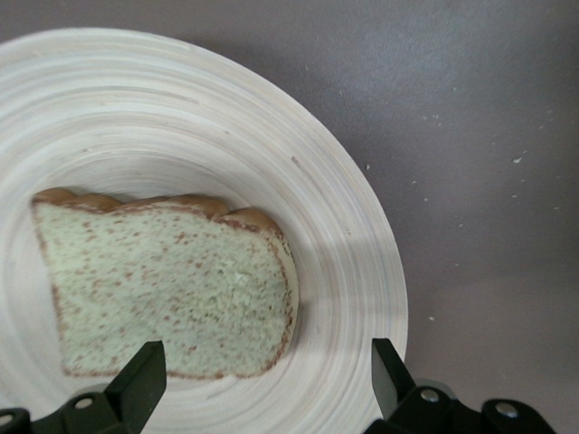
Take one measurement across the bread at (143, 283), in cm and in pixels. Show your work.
True size ≈ 14.3 cm
Edge pixels: (51, 282), (297, 287)
Apparent size = √((297 - 51)² + (287 - 282)²) = 246 px
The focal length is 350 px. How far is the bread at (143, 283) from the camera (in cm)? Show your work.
Depth = focal length × true size / apparent size = 350 × 14.3 / 246 = 20.3 cm
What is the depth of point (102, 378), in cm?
22.4
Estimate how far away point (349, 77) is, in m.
0.190
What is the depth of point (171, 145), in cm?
17.7
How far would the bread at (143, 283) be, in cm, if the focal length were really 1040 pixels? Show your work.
Depth = focal length × true size / apparent size = 1040 × 14.3 / 246 = 60.5 cm
